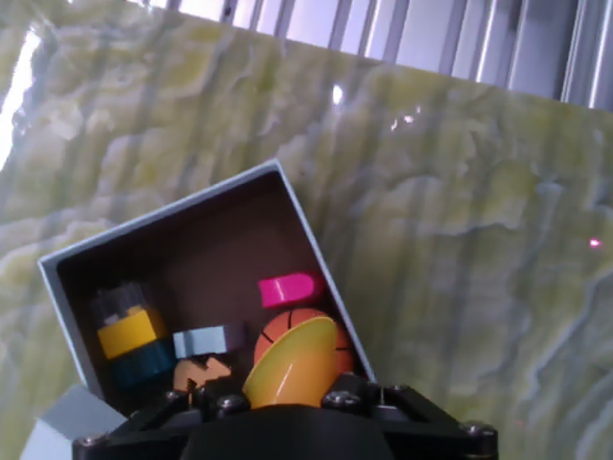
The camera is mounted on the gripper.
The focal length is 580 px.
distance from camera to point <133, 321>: 34.8 cm
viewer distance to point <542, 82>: 40.0 cm
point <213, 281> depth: 38.2 cm
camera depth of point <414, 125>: 39.5 cm
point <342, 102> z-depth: 39.7 cm
